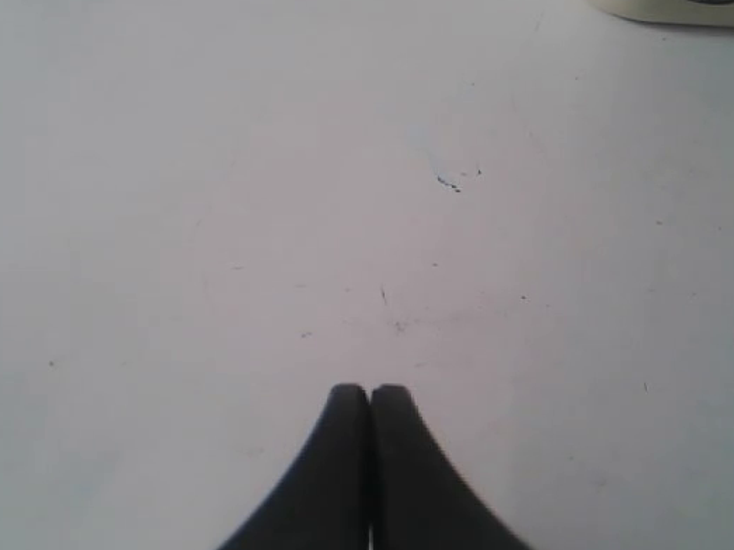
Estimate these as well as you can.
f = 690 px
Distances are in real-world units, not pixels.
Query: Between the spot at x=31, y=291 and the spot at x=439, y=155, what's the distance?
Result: ~18.7 cm
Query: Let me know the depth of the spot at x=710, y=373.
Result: ~24.7 cm
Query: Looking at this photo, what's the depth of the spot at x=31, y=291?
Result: ~27.9 cm
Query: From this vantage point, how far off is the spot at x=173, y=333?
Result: ~26.4 cm
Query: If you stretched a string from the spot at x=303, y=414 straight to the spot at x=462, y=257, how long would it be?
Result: ~9.3 cm
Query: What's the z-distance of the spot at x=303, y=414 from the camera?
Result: ~24.0 cm
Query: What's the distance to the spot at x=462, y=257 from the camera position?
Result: ~28.3 cm
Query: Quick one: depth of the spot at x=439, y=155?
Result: ~32.5 cm
